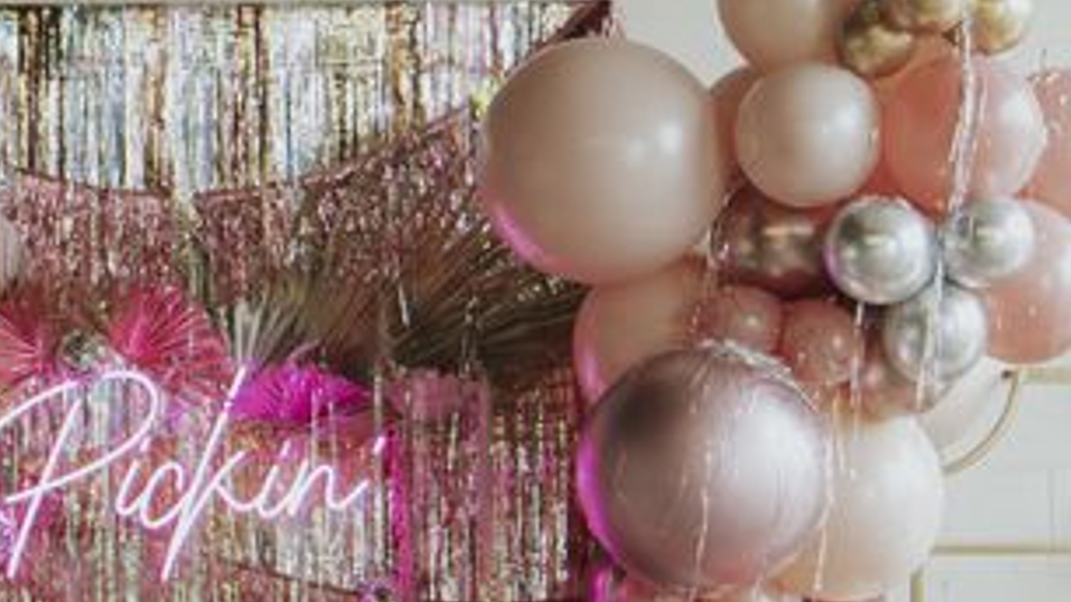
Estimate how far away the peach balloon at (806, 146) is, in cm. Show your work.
Endpoints: (806, 62), (806, 214)
Physical size ≈ 22.9 cm
Size in pixels = 214 - 62 = 152 px
Focal length ≈ 3400 px
Depth = focal length * physical size / size in pixels = 3400 * 22.9 / 152 = 512.2 cm
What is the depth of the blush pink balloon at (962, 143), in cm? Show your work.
Endpoints: (880, 136), (1047, 136)
Physical size ≈ 25.1 cm
Size in pixels = 1047 - 880 = 167 px
Depth = focal length * physical size / size in pixels = 3400 * 25.1 / 167 = 511.0 cm
